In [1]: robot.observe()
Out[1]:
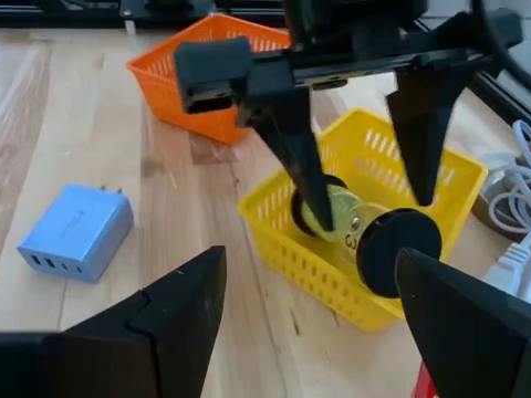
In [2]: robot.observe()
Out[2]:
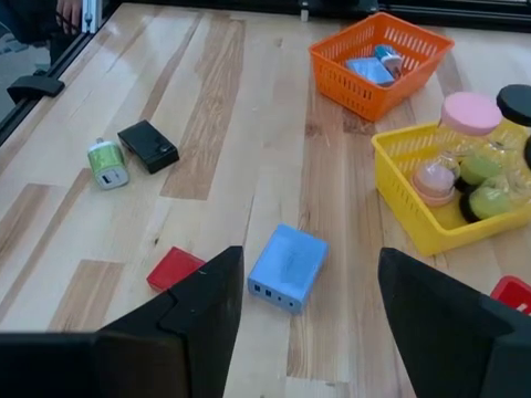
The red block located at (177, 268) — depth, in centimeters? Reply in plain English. 27.6cm.
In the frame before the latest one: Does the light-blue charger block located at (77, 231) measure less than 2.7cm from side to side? No.
